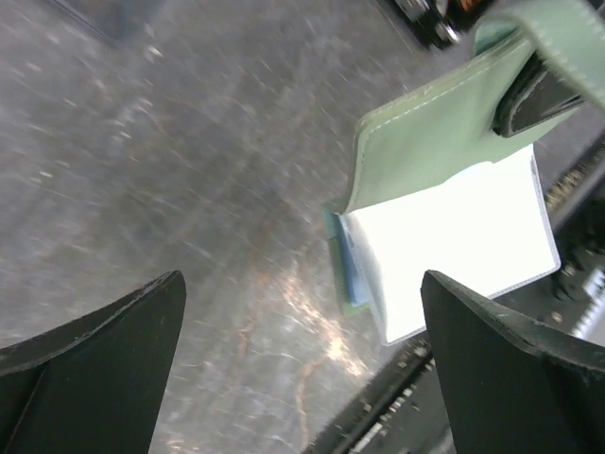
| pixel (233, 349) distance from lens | 32.5 centimetres. |
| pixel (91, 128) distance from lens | 30.1 centimetres. |
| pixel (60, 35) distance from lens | 29.9 centimetres. |
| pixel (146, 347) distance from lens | 11.1 centimetres. |
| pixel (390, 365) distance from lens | 37.7 centimetres. |
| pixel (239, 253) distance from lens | 33.4 centimetres. |
